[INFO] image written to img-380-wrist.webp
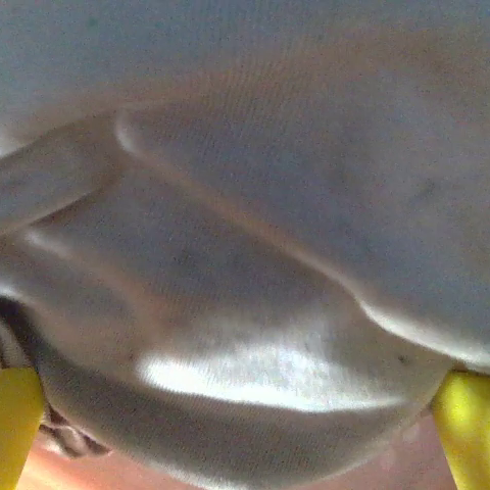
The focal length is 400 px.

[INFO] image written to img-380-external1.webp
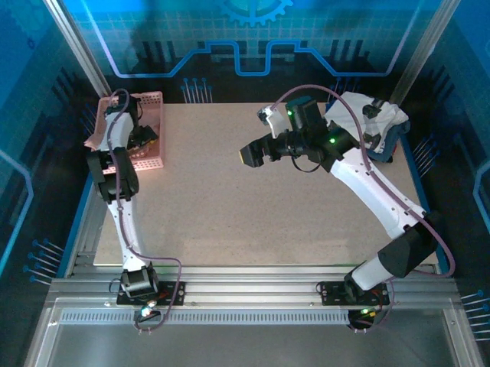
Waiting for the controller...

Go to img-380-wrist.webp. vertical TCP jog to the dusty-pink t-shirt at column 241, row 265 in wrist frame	up 2.9 centimetres
